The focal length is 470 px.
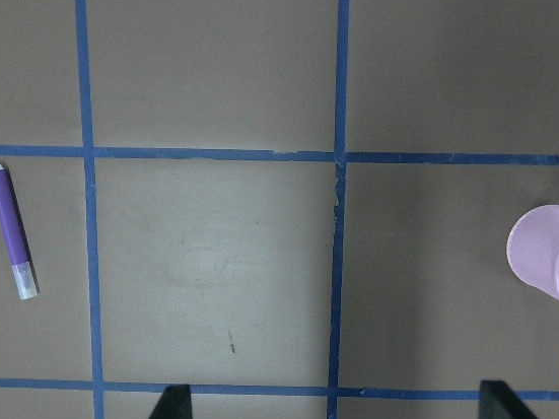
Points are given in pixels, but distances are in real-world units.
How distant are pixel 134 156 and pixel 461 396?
0.404 m

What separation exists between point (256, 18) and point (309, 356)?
12.95 inches

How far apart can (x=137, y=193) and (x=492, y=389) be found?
1.274ft

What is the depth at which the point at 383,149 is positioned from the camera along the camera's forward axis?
44.3 cm

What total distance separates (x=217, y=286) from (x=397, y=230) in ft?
0.606

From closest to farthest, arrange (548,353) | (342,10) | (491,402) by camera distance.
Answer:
(491,402)
(342,10)
(548,353)

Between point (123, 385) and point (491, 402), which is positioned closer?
point (491, 402)

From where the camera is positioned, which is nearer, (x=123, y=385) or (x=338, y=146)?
(x=338, y=146)

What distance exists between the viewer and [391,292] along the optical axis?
0.459 metres

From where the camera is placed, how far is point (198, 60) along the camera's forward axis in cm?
44.2

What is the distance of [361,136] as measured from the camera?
17.44 inches

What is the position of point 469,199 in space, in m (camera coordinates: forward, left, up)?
(0.445, -0.181, 0.010)

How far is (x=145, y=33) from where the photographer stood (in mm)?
442

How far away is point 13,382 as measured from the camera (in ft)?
1.608

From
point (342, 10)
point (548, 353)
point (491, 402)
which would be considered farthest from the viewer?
point (548, 353)

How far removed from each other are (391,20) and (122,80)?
0.254m

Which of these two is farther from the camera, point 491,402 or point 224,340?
point 224,340

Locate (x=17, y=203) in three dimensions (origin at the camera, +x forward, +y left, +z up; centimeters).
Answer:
(46.7, 25.4, 0.6)

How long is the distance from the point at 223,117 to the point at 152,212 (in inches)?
4.53

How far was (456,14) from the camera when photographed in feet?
1.397

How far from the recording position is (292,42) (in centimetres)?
43.6

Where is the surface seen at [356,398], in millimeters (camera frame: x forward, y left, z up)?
(474, -79, -194)

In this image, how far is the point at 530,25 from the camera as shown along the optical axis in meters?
0.424
